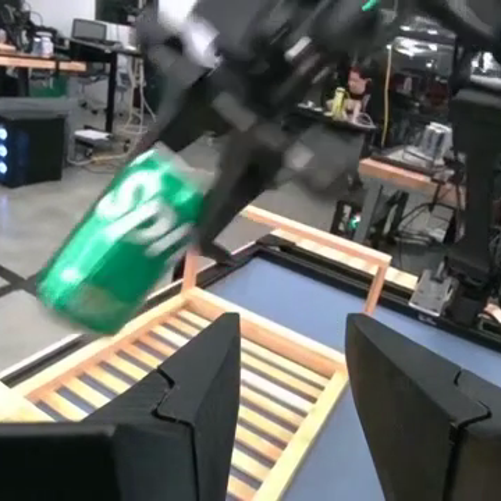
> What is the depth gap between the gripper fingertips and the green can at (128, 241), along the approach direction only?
Approx. 15.3 centimeters.
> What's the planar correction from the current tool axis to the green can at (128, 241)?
It's 8.3 centimeters to the left and 2.7 centimeters down.
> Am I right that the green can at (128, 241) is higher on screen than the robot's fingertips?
Yes.
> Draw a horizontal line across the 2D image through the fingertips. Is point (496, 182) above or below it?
In the 2D image, point (496, 182) is above the fingertips.
